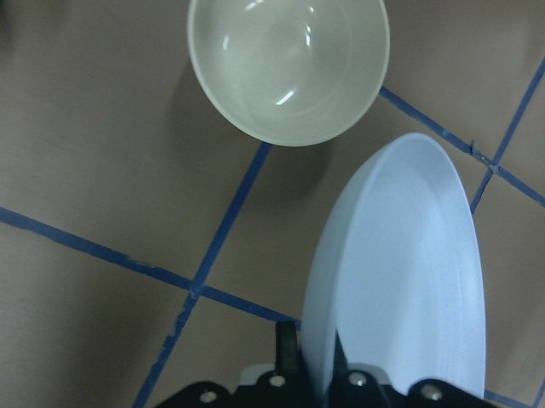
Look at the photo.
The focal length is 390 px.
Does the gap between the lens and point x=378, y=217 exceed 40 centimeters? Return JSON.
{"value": false}
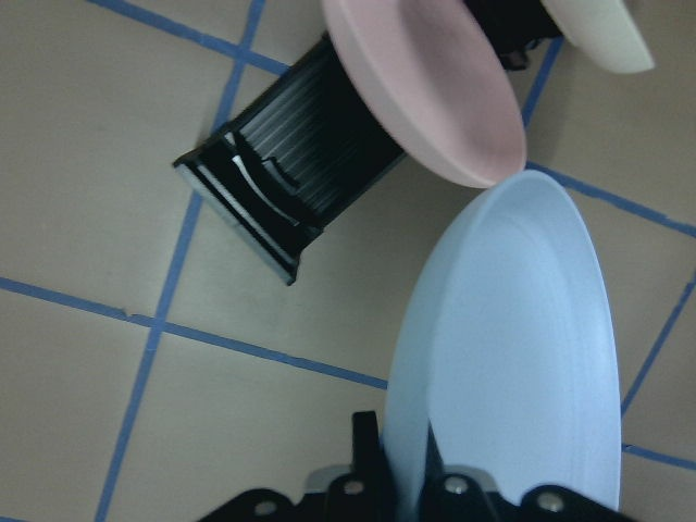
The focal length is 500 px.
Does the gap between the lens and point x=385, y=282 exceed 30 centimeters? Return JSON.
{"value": true}
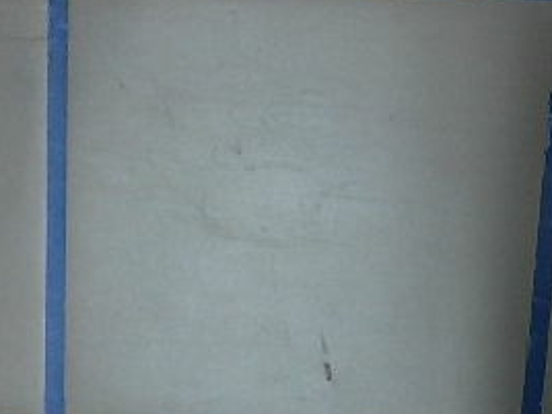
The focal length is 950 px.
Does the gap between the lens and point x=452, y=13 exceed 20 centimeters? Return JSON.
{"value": true}
